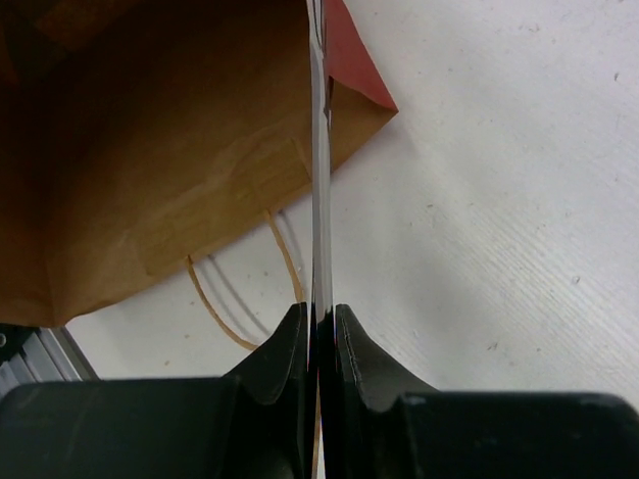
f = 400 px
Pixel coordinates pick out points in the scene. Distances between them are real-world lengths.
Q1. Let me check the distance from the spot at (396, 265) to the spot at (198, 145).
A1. 186 mm

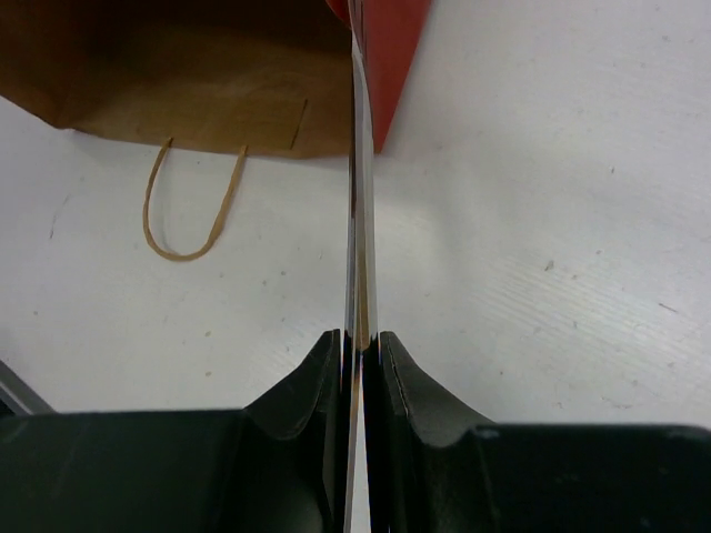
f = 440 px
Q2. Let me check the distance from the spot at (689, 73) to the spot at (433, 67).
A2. 148 mm

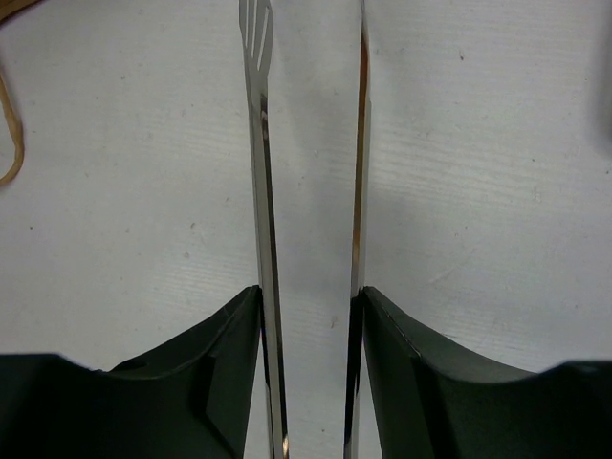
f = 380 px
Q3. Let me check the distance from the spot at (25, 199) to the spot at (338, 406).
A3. 238 mm

